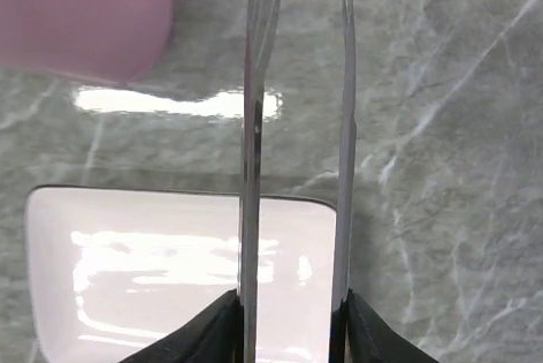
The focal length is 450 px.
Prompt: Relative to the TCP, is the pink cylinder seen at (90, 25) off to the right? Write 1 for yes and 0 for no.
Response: 0

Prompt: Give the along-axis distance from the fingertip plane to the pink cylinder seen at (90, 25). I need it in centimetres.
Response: 17.1

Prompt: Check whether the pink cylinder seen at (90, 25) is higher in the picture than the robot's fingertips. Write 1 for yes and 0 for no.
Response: 1

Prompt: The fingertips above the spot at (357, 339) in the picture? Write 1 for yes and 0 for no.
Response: 1

